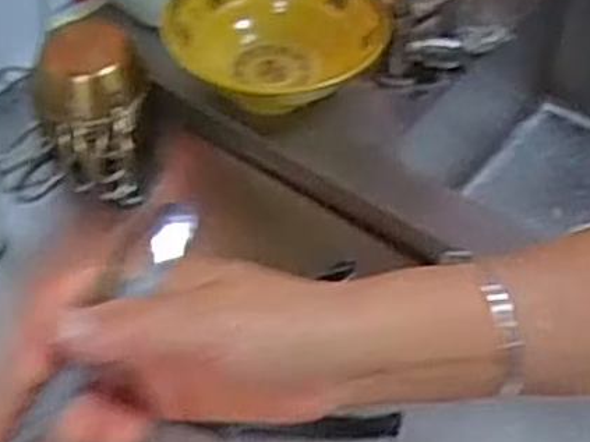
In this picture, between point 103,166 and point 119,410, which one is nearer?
point 119,410

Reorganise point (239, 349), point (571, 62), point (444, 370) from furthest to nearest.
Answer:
point (571, 62) → point (444, 370) → point (239, 349)

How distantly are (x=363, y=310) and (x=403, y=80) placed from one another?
0.51 m

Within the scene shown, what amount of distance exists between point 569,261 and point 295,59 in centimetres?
48.3

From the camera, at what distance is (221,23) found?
845mm

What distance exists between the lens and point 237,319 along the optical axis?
0.34 meters

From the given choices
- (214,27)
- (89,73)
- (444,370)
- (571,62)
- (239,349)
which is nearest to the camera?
(239,349)

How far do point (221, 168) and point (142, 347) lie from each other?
1.570 feet

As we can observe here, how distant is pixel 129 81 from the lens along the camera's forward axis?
784 millimetres

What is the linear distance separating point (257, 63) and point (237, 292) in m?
0.53

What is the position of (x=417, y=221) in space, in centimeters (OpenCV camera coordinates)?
(9.4, 0.0, 74.6)

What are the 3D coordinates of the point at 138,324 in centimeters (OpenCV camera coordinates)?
(-5.5, 3.6, 33.0)

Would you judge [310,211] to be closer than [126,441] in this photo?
No

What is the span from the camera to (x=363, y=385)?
371 millimetres

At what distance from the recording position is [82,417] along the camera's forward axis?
1.091 ft

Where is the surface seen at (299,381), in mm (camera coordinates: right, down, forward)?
(1, 60, 357)

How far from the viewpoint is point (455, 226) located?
73.8 cm

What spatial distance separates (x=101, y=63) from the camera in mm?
762

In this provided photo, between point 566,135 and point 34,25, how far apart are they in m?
0.58

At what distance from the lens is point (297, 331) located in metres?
0.35

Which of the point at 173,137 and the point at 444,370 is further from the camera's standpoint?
the point at 173,137

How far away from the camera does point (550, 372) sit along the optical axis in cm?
39.3

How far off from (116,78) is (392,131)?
24.0 cm
